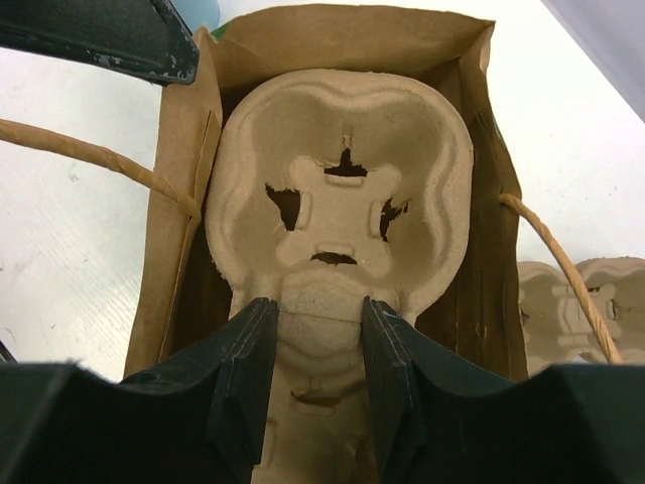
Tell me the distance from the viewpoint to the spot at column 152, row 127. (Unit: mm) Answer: 405 mm.
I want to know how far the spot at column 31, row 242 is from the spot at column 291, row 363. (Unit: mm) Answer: They're about 353 mm apart.
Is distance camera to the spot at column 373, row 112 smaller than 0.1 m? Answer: no
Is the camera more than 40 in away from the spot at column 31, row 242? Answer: no
